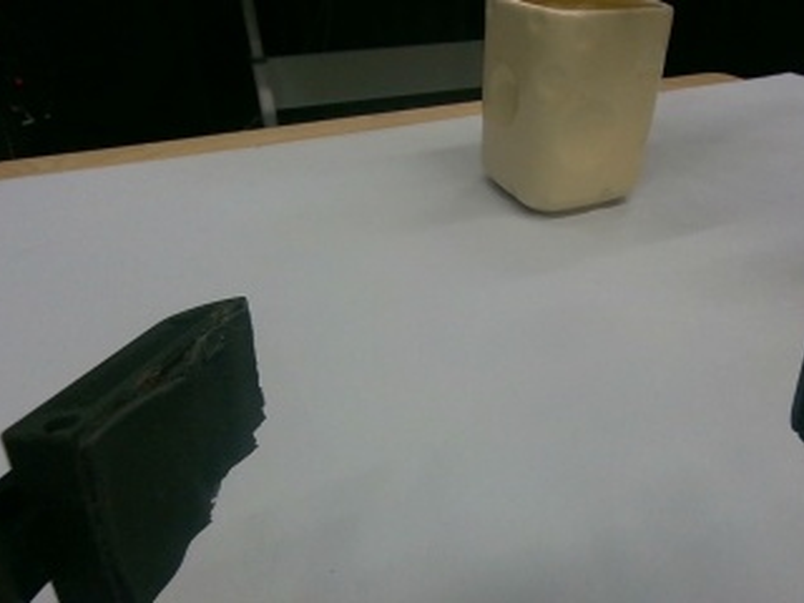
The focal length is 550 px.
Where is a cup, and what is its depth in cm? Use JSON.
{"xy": [576, 51], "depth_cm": 26.8}
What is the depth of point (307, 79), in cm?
164.7
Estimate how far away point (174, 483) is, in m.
0.067
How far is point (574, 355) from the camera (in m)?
0.229
